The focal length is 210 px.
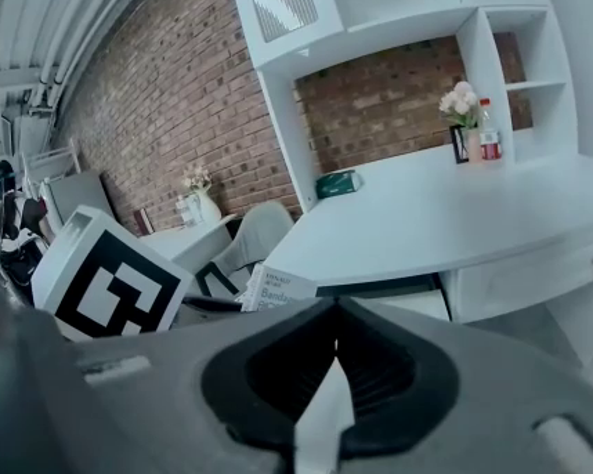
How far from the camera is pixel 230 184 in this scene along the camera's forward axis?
3.925 feet

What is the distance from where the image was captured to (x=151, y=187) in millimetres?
1484

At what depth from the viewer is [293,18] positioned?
417mm

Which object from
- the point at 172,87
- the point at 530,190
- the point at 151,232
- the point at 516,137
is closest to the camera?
the point at 530,190

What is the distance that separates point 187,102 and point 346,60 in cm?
95.8

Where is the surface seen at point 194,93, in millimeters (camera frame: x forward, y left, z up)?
(988, 631, 784)

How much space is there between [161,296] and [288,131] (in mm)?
698

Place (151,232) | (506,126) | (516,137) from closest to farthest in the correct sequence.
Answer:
(506,126) → (516,137) → (151,232)

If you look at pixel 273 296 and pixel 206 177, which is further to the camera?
pixel 206 177

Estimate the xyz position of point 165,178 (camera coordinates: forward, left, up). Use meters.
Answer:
(1.381, 0.959, 0.373)

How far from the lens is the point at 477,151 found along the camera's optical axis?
0.528 meters

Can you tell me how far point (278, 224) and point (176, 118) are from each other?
949 mm

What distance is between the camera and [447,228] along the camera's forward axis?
34.2cm

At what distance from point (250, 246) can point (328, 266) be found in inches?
30.05

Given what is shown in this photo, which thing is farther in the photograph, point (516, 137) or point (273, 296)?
point (516, 137)

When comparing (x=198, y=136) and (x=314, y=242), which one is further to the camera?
(x=198, y=136)

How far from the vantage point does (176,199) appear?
143.0 centimetres

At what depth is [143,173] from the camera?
1455mm

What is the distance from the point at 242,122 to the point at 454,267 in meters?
1.098

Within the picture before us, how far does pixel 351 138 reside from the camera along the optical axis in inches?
32.88

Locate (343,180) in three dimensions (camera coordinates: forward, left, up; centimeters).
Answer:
(76.7, -18.0, 21.7)

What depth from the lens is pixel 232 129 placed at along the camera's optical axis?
1018 mm

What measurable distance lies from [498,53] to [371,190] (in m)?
0.852
